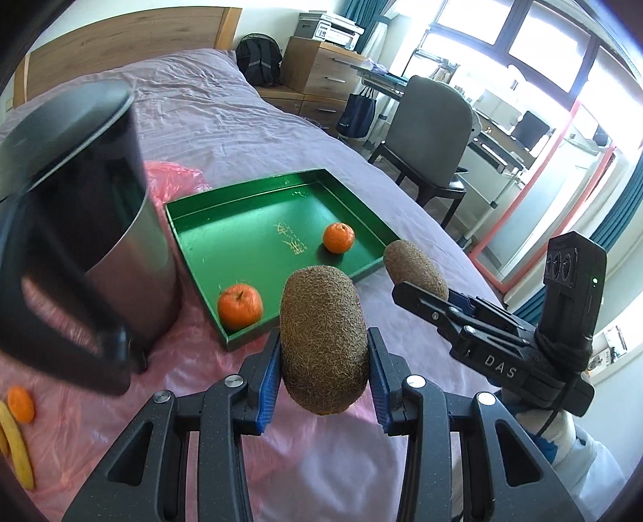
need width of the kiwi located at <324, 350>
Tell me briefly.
3.7 centimetres, roughly.

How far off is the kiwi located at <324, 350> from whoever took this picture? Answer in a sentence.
The camera is 9.4 centimetres from the kiwi located at <324, 350>.

